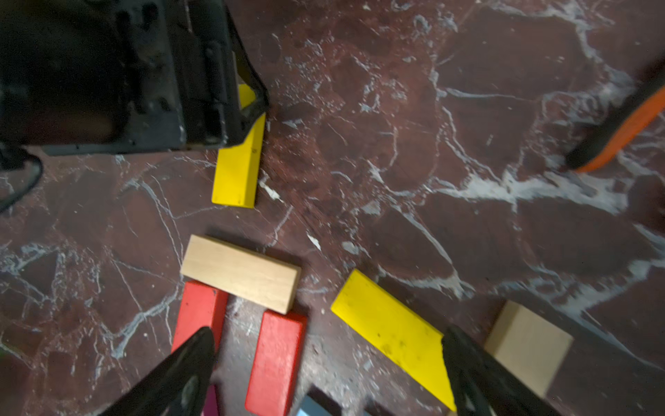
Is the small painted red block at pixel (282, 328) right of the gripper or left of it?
Left
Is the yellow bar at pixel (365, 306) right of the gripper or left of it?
Right
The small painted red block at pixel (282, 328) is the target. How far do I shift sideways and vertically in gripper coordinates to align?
Left by 0.032 metres and down by 0.056 metres
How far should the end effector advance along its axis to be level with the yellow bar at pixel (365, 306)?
0.047 metres
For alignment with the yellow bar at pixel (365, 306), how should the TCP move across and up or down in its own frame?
Right by 0.024 metres and down by 0.037 metres
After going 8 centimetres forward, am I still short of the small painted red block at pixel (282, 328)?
No
